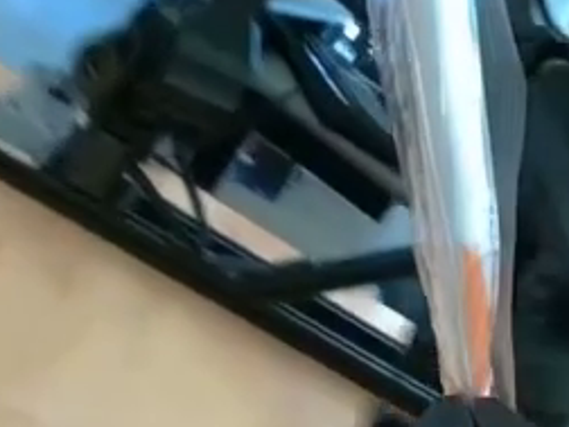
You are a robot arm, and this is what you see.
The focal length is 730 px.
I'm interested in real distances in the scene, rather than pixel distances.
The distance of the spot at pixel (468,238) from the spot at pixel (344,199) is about 836 millimeters.
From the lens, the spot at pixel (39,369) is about 394 millimeters away.
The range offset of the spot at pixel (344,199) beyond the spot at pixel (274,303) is 383 millimeters.
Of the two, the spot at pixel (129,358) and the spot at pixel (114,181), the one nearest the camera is the spot at pixel (129,358).
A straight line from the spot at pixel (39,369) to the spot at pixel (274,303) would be 208 millimeters long.
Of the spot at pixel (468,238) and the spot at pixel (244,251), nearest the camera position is the spot at pixel (468,238).
